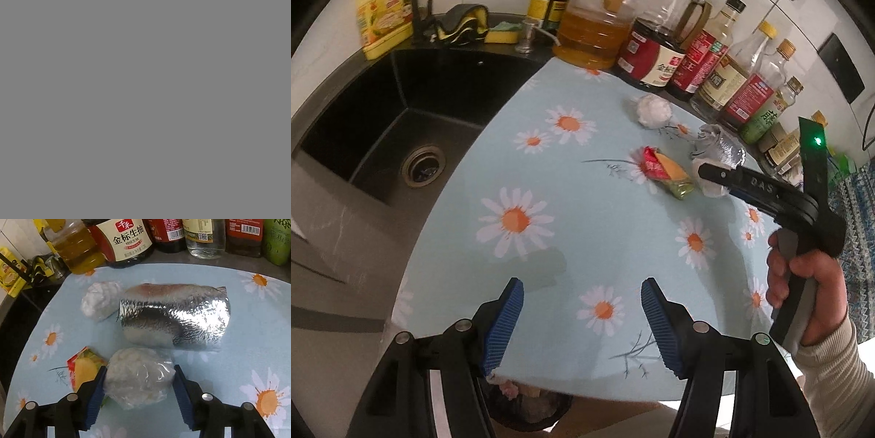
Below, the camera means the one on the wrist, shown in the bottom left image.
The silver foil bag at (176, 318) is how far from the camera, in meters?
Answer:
I'd say 0.096 meters.
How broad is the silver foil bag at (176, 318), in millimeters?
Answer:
Somewhere near 49 millimeters.
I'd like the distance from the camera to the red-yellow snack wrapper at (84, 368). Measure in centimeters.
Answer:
Roughly 14.2 centimeters.
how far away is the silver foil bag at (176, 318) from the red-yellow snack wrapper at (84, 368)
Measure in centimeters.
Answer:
~10.4 centimeters
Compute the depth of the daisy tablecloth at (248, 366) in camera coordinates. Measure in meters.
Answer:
It's 0.107 meters away.
